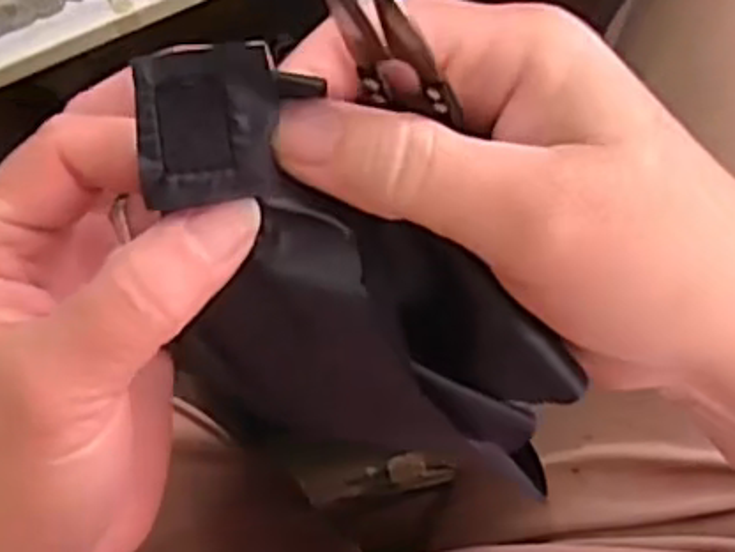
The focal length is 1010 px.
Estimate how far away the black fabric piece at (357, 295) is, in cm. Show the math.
Endpoints: (133, 59), (542, 493)
True size ≈ 13.9 cm
Size in the image = sqrt((542 - 133)^2 + (493 - 59)^2) = 596 px
Depth = focal length * true size / size in the image = 1010 * 13.9 / 596 = 23.6 cm
